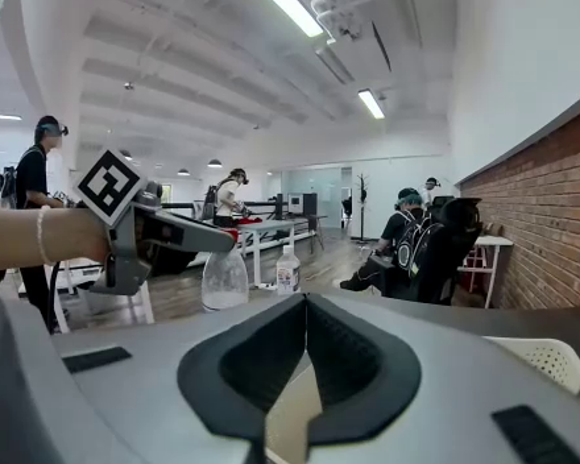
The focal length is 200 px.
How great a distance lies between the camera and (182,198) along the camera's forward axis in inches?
220.09

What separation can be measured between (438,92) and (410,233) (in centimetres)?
343.0

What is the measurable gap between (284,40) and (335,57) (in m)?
1.039

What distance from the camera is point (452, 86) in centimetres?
209.1

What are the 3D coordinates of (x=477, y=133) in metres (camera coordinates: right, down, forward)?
(2.018, -0.975, 1.425)

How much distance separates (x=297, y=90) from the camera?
137.86 inches

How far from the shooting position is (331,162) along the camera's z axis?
497.3 cm

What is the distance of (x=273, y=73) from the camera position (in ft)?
9.549

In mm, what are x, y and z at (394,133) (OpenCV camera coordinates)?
(2581, -2358, 4082)

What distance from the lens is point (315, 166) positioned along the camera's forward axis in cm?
519.3

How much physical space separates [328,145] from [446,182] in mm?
3103

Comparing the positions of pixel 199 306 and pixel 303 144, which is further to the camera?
pixel 303 144

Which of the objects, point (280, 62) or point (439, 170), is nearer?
point (280, 62)

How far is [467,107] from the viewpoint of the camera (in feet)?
5.284

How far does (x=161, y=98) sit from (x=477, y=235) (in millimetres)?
5934

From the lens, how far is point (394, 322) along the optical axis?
1.671ft

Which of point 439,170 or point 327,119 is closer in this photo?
point 439,170
